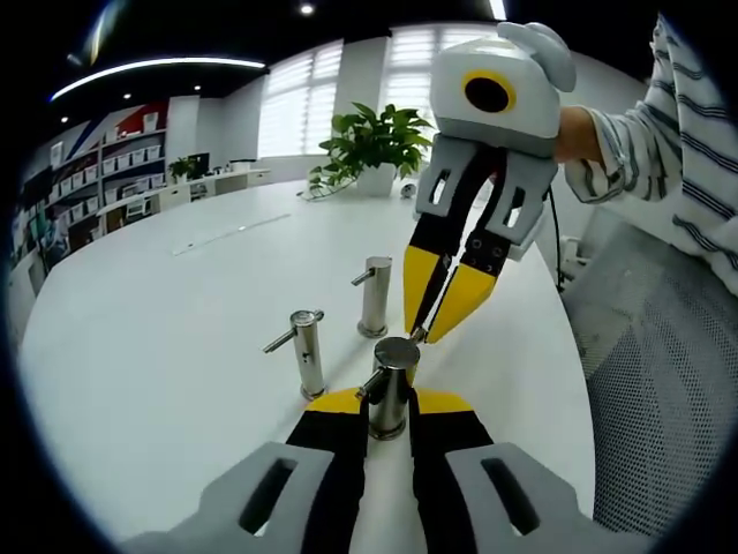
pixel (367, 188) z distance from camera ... 32.7 inches
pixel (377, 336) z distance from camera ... 7.9 inches
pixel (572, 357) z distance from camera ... 7.3 inches
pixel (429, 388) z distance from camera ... 6.2 inches
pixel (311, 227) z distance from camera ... 17.8 inches
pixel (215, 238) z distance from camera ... 14.6 inches
